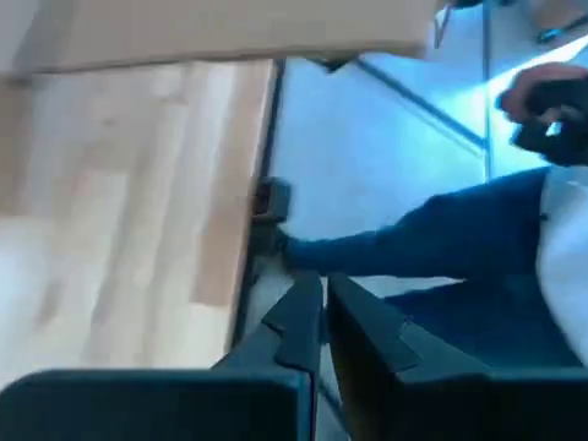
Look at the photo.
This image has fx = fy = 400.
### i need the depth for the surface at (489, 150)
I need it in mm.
It's about 2498 mm away.

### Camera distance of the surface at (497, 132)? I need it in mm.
Around 2564 mm.

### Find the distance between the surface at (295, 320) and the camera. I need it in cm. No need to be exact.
7 cm, roughly.

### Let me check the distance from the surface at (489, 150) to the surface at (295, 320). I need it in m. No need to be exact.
About 2.76 m, straight-line.

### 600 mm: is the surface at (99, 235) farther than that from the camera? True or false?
False

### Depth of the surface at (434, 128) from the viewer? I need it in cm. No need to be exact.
Its depth is about 219 cm.

